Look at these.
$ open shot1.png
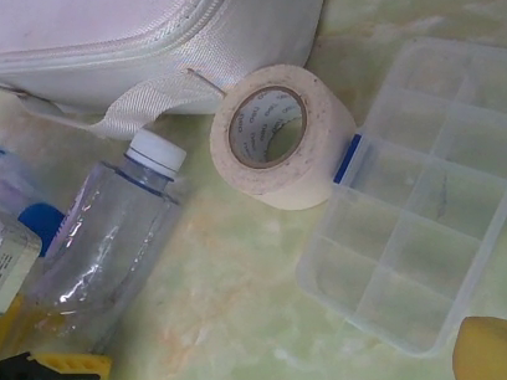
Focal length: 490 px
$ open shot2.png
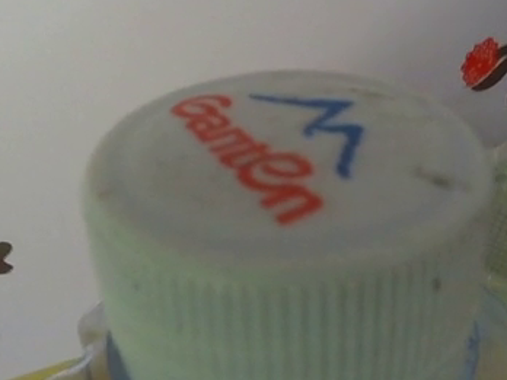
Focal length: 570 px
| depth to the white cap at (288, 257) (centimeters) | 5.9 |
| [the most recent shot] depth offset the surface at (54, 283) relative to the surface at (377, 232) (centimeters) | 30.8 |
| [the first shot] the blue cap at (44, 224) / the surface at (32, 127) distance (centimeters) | 12.4 |
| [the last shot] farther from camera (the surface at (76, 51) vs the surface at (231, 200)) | surface at (76, 51) |
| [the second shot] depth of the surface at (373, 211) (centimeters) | 6.4 |
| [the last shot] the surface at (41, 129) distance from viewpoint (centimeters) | 31.7 |
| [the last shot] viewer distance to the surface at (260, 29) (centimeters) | 31.0 |
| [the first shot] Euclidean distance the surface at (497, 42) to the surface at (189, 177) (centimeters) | 17.6 |
